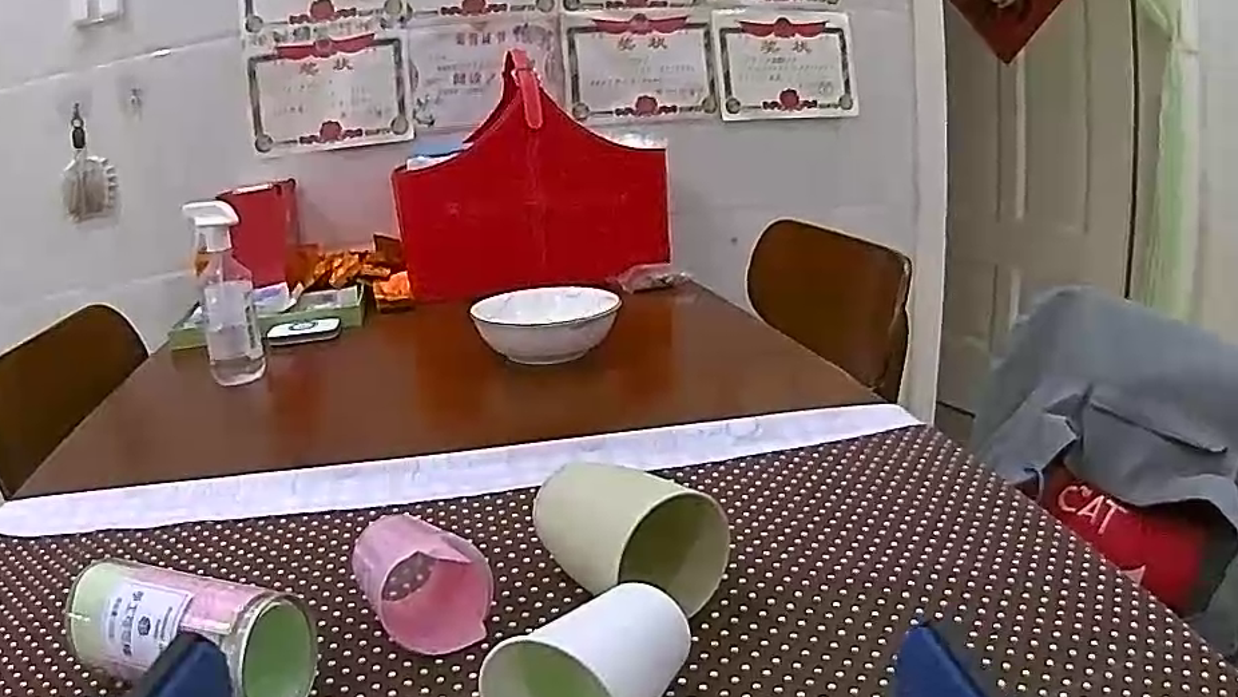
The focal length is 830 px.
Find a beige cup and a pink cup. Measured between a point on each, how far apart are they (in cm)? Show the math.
Beige cup: pixel (612, 525), depth ≈ 42.6 cm
Pink cup: pixel (427, 586), depth ≈ 44.2 cm
Difference across the image ≈ 10.7 cm
Depth difference = 44.2 - 42.6 = 1.6 cm
Total distance = √(difference across the image² + depth difference²) = √(10.7² + 1.6²) = 10.8 cm
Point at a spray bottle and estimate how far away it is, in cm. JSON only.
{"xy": [226, 284], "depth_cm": 89.8}
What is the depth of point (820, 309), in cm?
114.1
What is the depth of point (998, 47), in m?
2.054
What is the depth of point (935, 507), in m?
0.537
